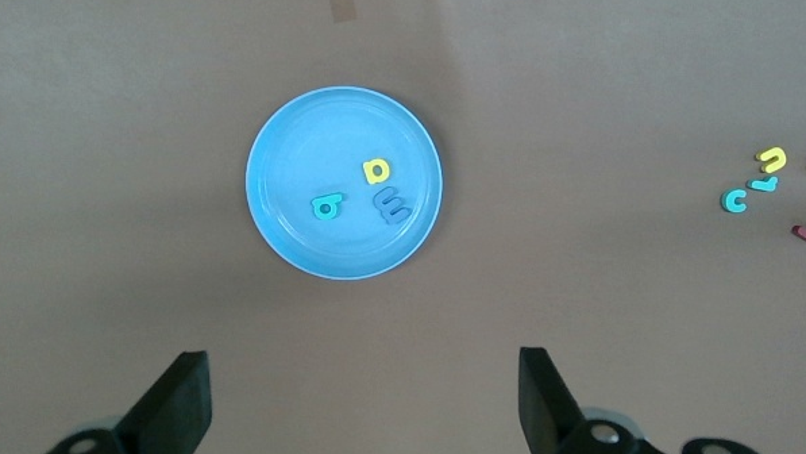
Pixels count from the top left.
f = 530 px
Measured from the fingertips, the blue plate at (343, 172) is 388 millimetres away.
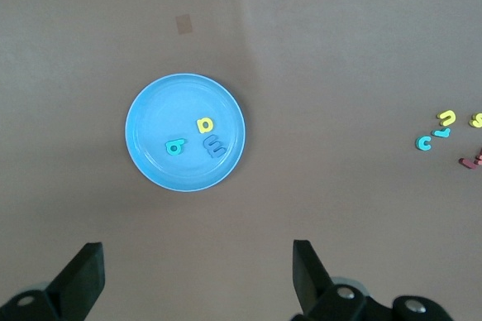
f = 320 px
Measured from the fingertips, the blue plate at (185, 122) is 390 millimetres away.
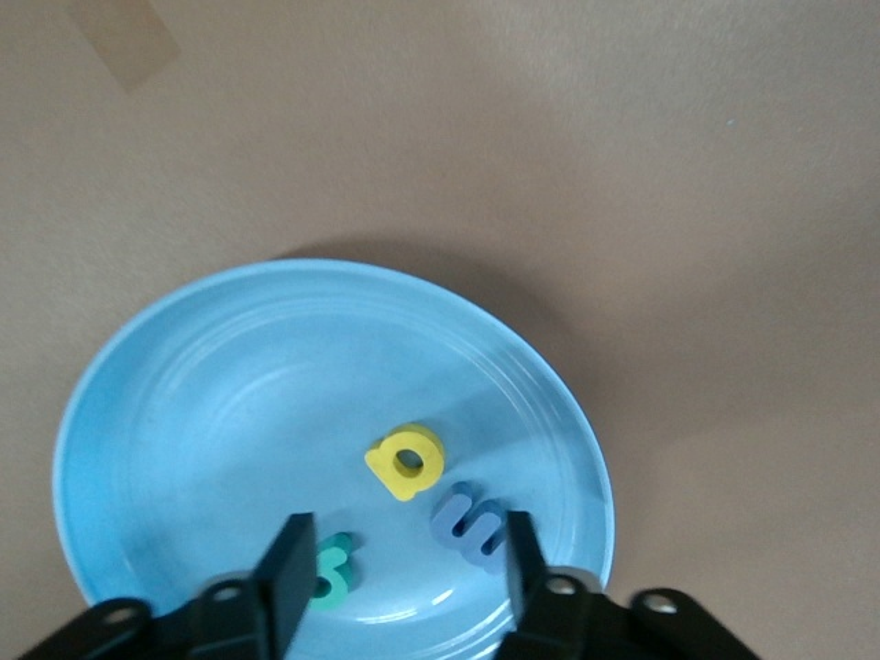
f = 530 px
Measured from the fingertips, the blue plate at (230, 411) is 83 millimetres away.
